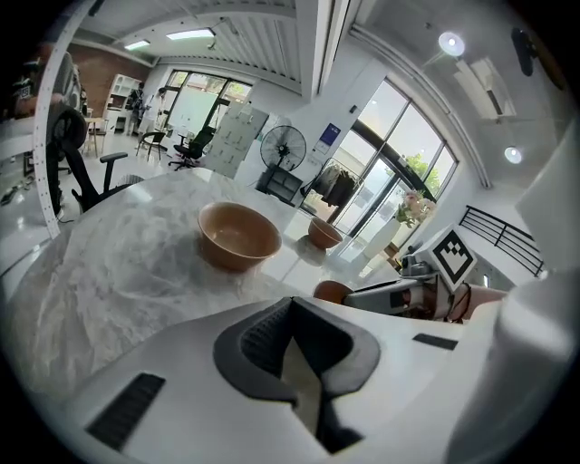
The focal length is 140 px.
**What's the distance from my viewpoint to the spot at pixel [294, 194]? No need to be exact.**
Around 3.0 metres.

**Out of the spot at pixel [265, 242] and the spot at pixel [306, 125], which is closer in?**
The spot at pixel [265, 242].

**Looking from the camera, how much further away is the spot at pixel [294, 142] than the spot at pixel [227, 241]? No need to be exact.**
Around 2.4 metres.

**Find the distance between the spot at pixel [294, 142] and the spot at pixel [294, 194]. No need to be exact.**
Around 1.1 metres.

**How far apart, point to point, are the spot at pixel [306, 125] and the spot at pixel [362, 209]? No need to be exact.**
Around 2.5 metres.

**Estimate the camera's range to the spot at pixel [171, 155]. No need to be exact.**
Around 2.6 metres.

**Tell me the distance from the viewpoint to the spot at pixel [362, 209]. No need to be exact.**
Around 3.5 metres.

